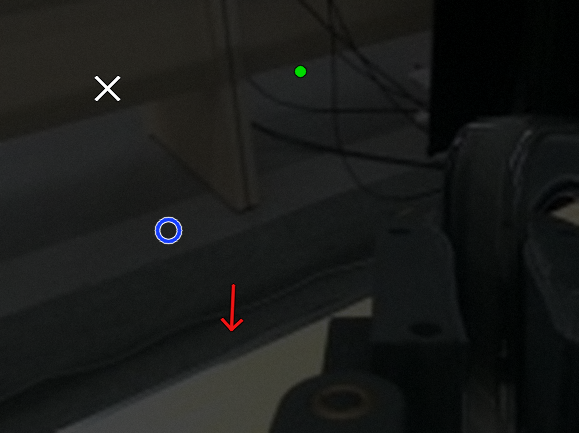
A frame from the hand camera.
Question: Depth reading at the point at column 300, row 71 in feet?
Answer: 8.2 ft

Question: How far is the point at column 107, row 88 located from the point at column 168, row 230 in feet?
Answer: 1.2 ft

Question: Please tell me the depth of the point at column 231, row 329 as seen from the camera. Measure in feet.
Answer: 5.1 ft

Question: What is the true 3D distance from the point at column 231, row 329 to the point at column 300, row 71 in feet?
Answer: 3.8 ft

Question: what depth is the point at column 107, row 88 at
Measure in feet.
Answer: 5.4 ft

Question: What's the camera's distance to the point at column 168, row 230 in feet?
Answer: 6.2 ft

